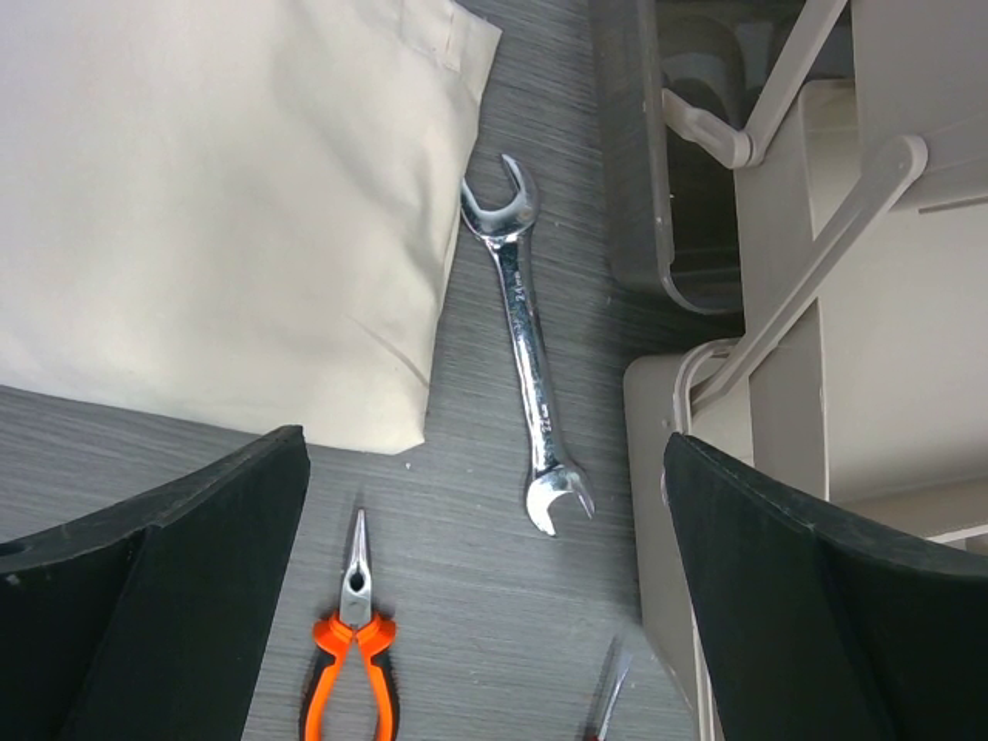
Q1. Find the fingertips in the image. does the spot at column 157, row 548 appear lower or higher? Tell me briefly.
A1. The spot at column 157, row 548 is lower in the image.

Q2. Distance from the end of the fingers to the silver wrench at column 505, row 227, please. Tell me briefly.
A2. 22.4 cm from the fingertips.

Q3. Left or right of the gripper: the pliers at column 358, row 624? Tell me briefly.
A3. Left for the pliers at column 358, row 624.

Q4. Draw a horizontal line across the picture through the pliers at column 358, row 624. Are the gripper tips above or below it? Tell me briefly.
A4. In the picture, the gripper tips are above the pliers at column 358, row 624.

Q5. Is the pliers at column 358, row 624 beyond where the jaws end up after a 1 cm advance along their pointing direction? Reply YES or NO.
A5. YES

